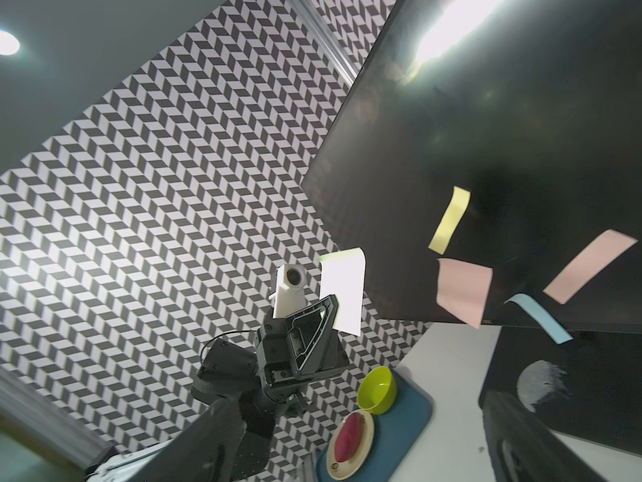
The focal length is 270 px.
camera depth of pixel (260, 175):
681 millimeters.
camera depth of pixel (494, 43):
196 millimeters.
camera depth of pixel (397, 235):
392 millimeters.
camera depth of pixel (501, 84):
205 millimeters.
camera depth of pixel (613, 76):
157 millimeters.
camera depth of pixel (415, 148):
295 millimeters.
